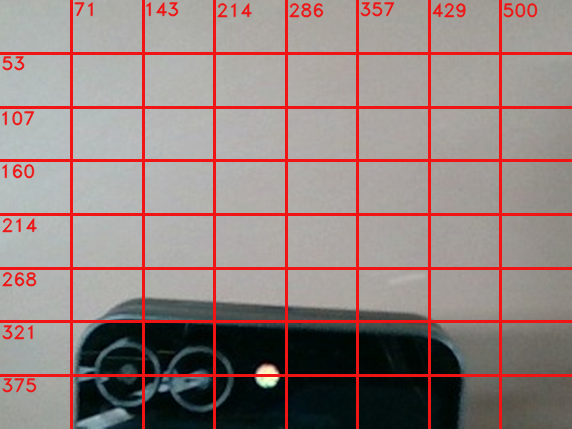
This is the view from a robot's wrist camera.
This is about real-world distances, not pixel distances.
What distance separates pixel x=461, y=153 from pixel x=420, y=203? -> 2.9 cm
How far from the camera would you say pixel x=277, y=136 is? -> 31.3 cm
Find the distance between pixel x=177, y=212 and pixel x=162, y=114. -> 4.3 cm
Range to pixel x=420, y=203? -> 31.2 cm
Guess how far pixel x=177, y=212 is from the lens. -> 31.1 cm
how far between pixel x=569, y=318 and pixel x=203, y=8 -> 20.9 cm
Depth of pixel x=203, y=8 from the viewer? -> 31.5 cm
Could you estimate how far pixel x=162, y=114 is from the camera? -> 31.3 cm
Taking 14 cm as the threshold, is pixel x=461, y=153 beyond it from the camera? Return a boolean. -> True
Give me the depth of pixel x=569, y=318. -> 30.9 cm
